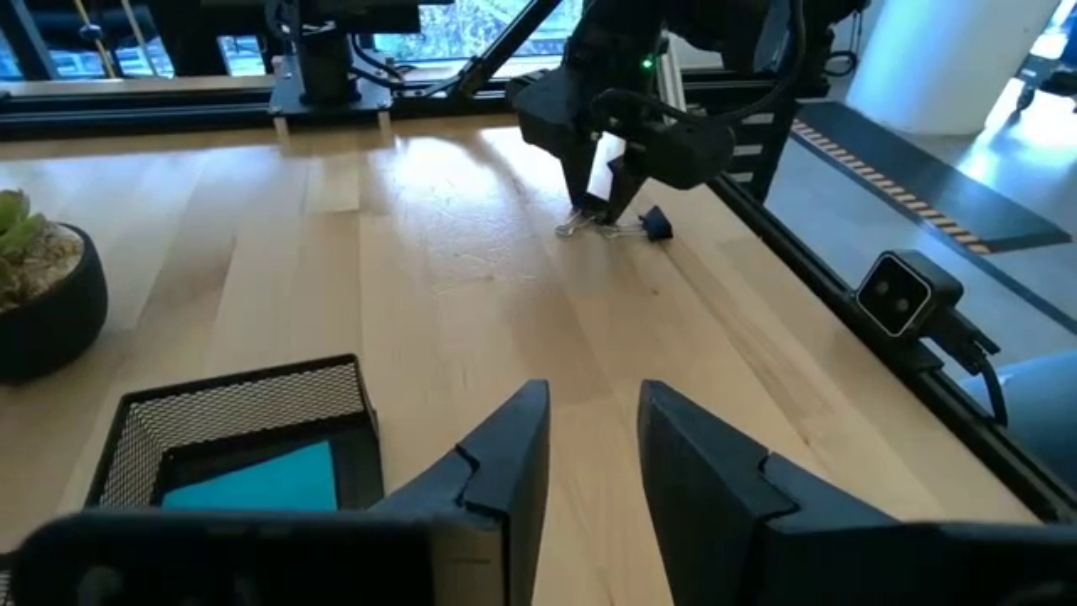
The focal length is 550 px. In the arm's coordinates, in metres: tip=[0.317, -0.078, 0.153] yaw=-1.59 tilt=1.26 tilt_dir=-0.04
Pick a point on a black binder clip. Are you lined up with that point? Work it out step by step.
Black binder clip: at (655, 223)
Going straight down, the gripper lands: below the picture
Gap right in the picture: about 0.090 m
Gap up in the picture: about 0.326 m
Picture right, in the arm's axes = (cos(yaw), sin(yaw)) = (cos(-1.59), sin(-1.59)) = (-0.019, -1.000)
Picture up, in the arm's axes = (-sin(yaw), cos(yaw)) = (1.000, -0.019)
Move = gap right * picture right + gap up * picture up = 0.090 * (-0.019, -1.000) + 0.326 * (1.000, -0.019) = (0.324, -0.096) m
Goal = tip + move = (0.317, -0.078) + (0.324, -0.096) = (0.641, -0.174) m
Distance to move = sqrt(0.324^2 + (-0.096)^2) = 0.338 m
Lined up (within 0.02 m)? 0.338 >= 0.02, so no
